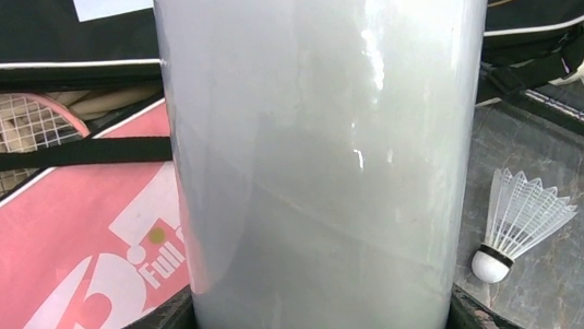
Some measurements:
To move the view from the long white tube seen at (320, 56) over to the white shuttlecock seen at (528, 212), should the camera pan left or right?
right
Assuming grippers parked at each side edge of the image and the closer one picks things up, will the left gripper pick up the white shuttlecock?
no
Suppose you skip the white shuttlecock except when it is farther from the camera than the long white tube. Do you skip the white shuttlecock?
no
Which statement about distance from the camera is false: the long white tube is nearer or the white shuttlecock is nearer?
the white shuttlecock is nearer
